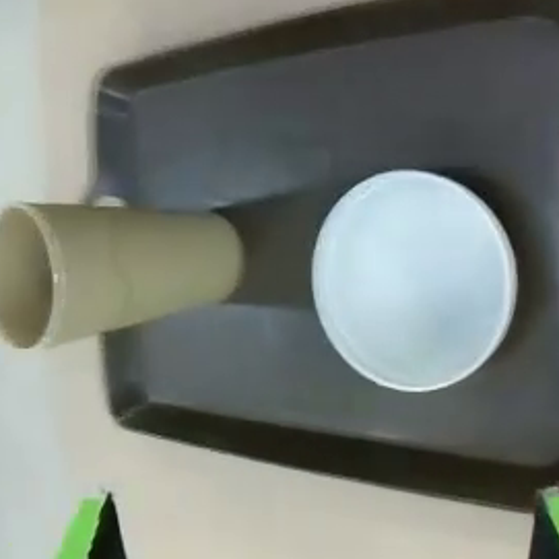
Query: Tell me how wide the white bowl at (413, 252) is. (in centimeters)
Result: 11.6 centimeters
